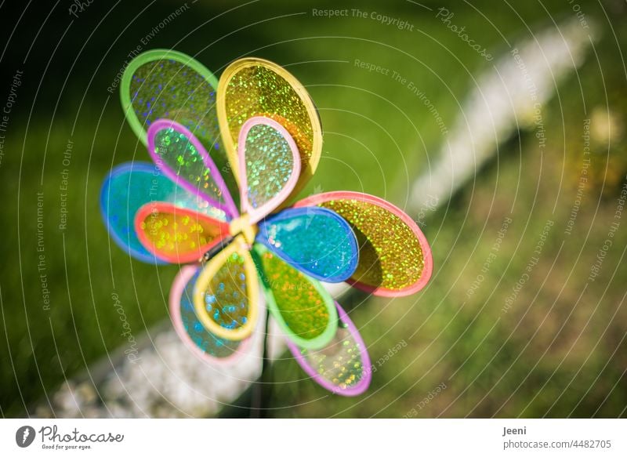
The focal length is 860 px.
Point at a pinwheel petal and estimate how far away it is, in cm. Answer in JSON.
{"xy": [272, 103], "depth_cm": 63.8}
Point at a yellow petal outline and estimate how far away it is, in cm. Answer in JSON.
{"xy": [233, 139], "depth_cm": 64.1}
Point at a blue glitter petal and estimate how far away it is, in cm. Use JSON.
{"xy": [136, 195], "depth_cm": 65.5}
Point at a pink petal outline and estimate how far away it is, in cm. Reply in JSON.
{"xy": [404, 219], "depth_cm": 65.7}
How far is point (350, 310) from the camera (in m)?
0.67
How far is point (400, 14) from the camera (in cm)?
67.3
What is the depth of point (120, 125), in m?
0.66
